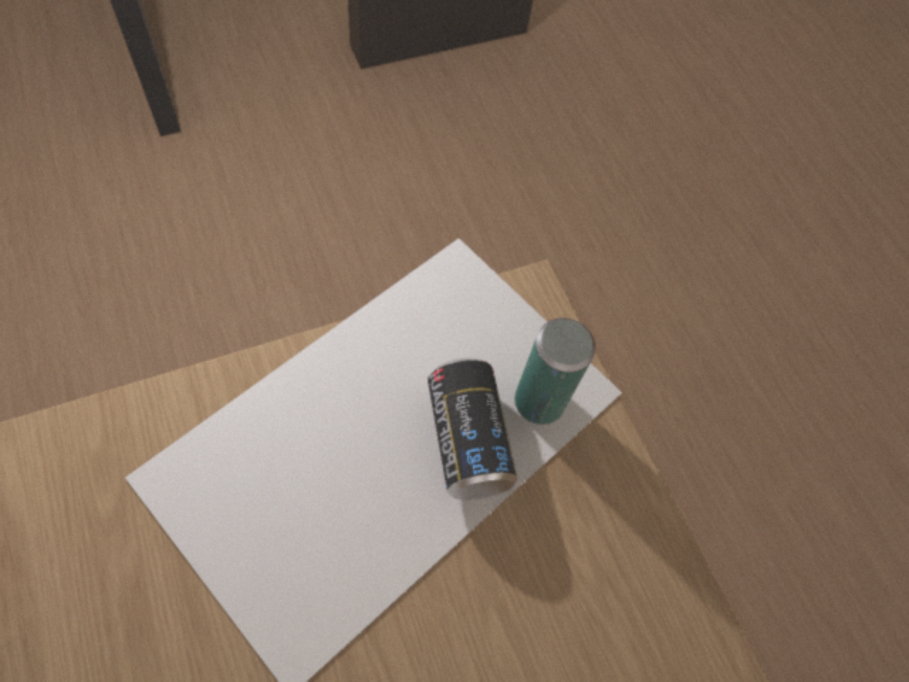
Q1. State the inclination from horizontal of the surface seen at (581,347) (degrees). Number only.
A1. 0

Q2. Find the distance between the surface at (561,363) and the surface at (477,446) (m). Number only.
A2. 0.109

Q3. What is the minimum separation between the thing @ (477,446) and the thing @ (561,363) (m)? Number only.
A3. 0.021

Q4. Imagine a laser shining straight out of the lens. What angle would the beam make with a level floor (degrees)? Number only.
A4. 62

